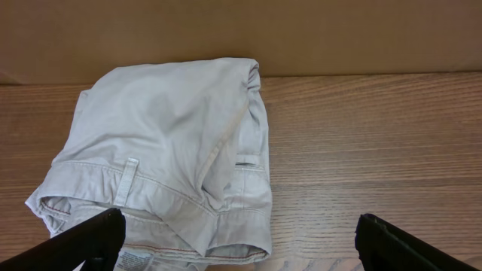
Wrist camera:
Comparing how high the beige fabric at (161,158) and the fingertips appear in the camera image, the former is higher.
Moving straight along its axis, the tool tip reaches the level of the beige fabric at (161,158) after 18.0 cm.
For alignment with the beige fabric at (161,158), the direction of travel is left.
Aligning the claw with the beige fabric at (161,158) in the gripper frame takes 9.6 cm left and 8.0 cm down.
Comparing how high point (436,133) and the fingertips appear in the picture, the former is higher.
